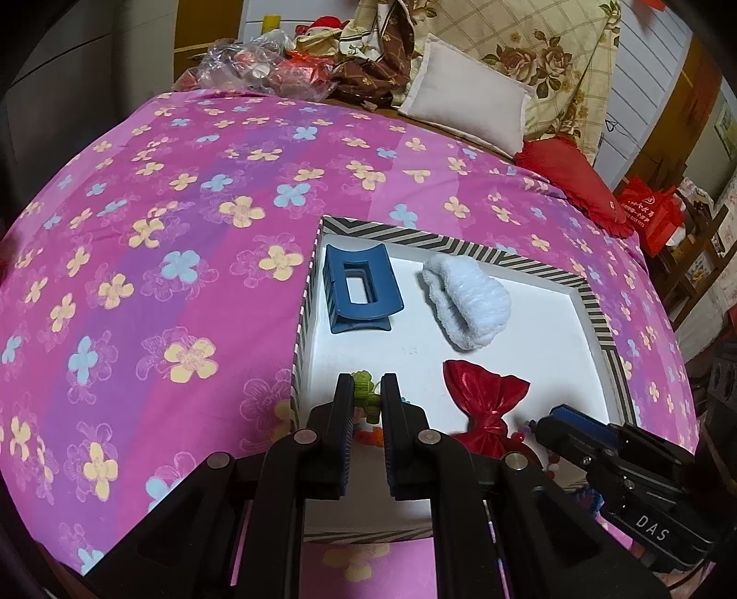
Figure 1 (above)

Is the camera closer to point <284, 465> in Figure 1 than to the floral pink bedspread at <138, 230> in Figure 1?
Yes
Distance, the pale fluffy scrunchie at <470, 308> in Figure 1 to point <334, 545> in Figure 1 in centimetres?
18.6 cm
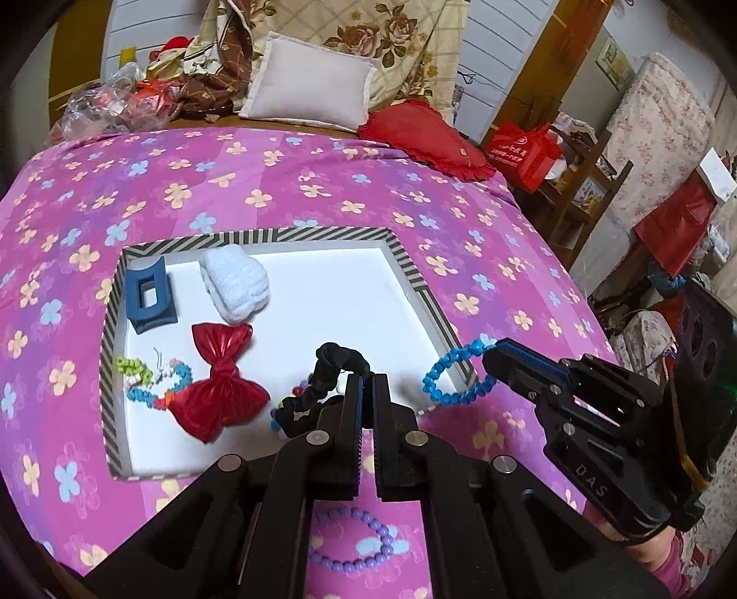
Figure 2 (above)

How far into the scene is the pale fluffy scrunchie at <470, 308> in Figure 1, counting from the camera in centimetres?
19.9 cm
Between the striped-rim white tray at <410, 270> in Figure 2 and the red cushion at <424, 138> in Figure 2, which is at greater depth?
The red cushion
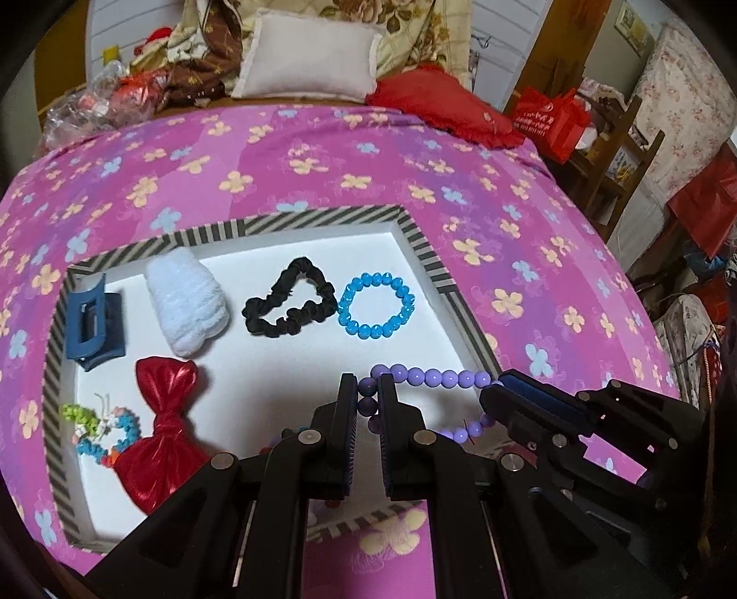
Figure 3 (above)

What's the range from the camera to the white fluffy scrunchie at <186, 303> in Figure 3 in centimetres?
15.0 cm
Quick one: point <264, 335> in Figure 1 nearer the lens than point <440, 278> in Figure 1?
Yes
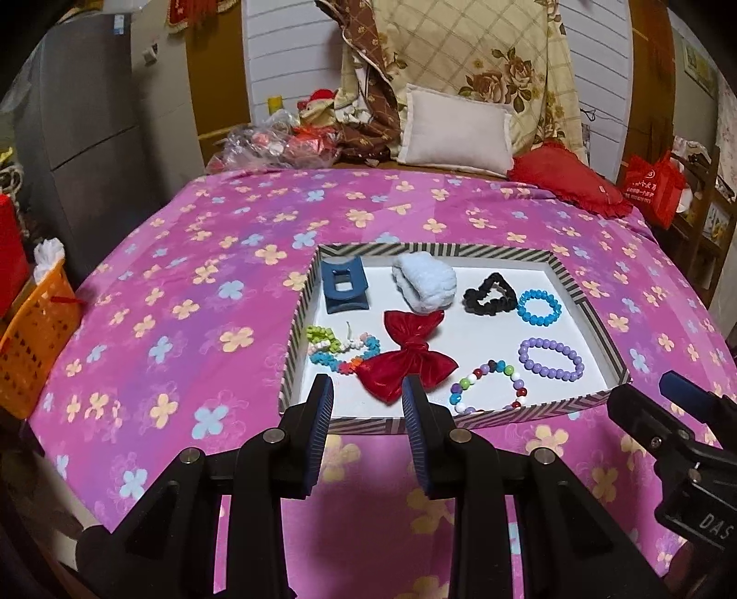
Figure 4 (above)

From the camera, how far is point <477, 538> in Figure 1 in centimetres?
4.0 cm
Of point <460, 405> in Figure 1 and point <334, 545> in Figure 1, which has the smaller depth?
Point <334, 545> in Figure 1
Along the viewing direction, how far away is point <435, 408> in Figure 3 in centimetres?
19.3 cm
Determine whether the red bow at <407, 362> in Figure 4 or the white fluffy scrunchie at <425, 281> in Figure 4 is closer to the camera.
The red bow
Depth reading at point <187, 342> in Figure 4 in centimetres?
28.3 cm
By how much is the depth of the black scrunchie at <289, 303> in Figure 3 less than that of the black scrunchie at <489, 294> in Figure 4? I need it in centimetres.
11.4 cm
